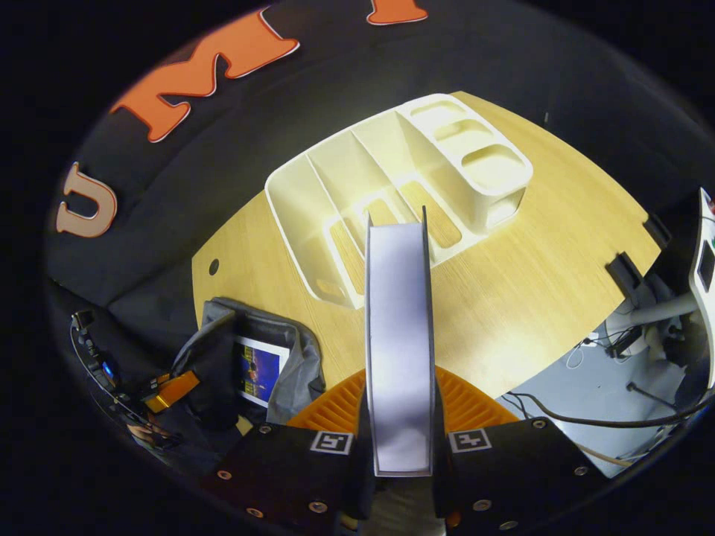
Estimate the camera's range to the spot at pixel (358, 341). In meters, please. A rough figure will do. Looks like 0.39 meters.
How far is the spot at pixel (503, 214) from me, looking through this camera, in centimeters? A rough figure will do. Its depth is about 28 centimeters.
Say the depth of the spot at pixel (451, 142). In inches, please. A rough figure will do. That's 10 inches.
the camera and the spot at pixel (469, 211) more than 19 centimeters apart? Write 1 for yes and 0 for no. 1
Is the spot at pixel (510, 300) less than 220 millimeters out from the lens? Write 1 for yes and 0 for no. 0
